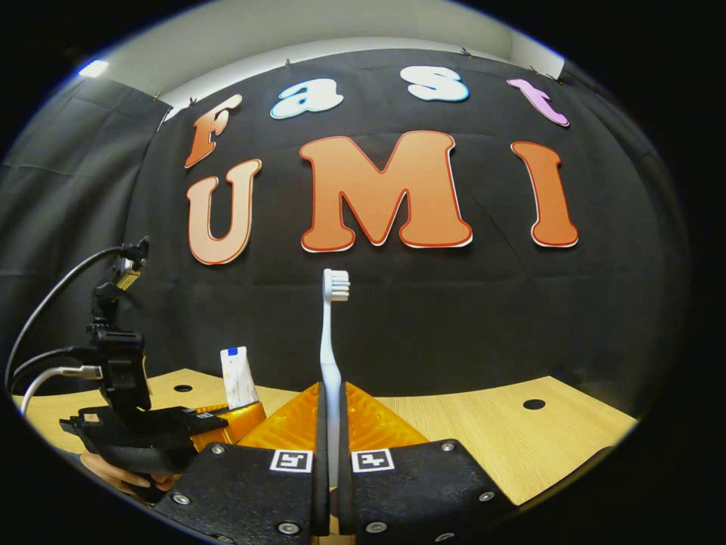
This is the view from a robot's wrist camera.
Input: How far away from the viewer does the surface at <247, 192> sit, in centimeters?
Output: about 50.7 centimeters
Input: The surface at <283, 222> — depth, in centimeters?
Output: about 48.8 centimeters
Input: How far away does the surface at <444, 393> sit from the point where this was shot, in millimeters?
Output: about 449 millimeters
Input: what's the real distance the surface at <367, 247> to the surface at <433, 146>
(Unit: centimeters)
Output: about 28.4 centimeters
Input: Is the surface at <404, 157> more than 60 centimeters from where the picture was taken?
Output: no
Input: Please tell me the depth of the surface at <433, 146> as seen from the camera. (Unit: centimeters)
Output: about 42.5 centimeters
